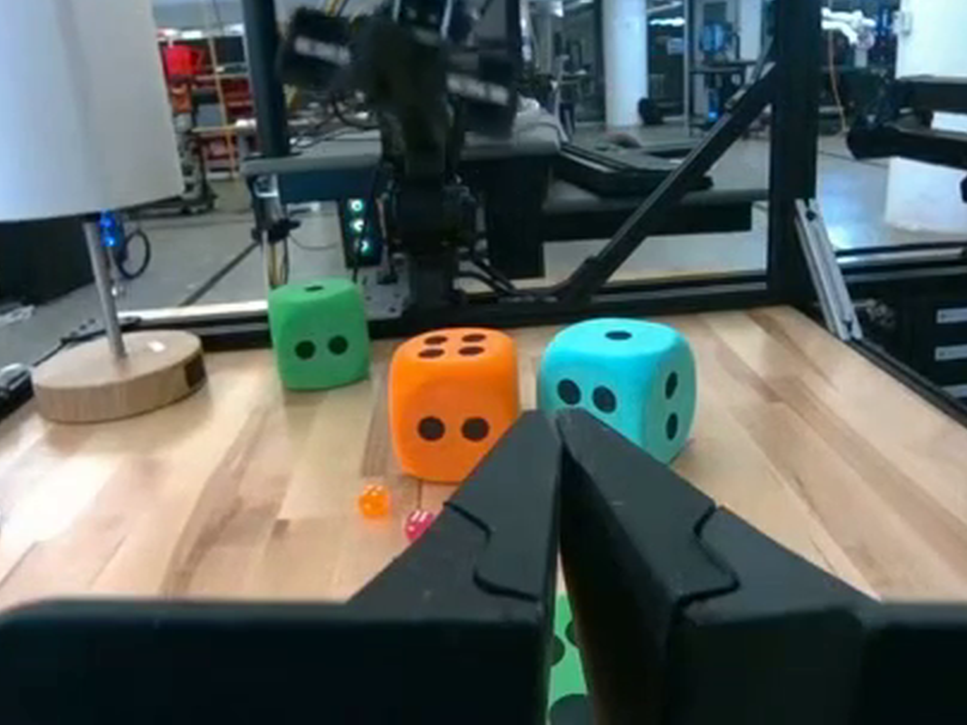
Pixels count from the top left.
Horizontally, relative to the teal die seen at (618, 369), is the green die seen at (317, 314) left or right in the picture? left
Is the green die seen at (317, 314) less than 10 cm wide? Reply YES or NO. YES
